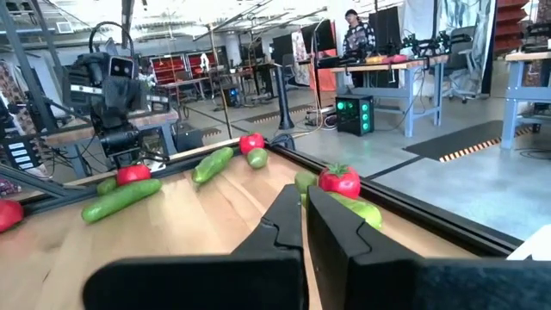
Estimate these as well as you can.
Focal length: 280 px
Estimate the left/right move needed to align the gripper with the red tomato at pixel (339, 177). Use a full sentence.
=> Relative to the jaws, the side-to-side position of the red tomato at pixel (339, 177) is 90 millimetres to the right.
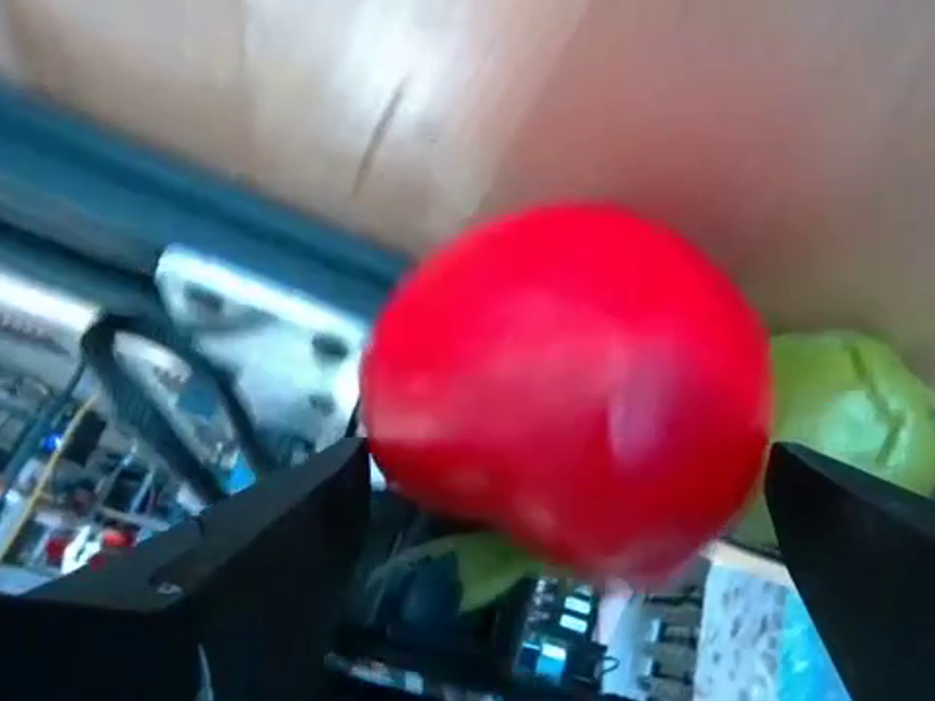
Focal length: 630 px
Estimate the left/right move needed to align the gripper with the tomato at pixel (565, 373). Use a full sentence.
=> Relative to the jaws, the side-to-side position of the tomato at pixel (565, 373) is 3 millimetres to the left.
